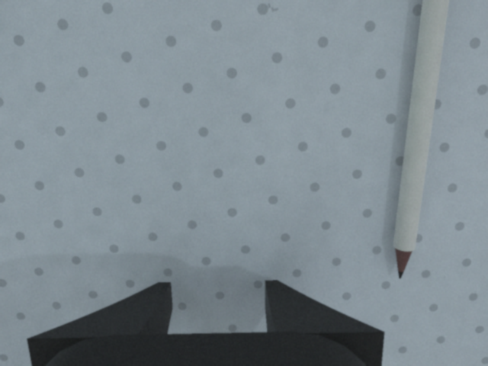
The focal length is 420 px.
Prompt: offset fingertips→the pen @ (419, 127), gripper frame, all three axes
Response: Right by 6.9 cm / up by 6.6 cm / back by 0.6 cm.

